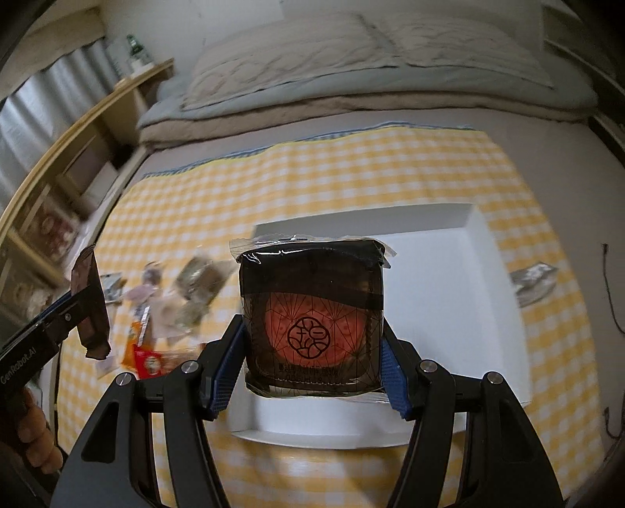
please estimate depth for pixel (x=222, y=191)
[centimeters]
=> 48
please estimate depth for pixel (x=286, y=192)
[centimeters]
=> 42
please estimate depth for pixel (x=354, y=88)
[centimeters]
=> 56
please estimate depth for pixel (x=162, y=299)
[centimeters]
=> 34
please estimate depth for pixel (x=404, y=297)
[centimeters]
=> 28
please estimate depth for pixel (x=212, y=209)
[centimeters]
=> 45
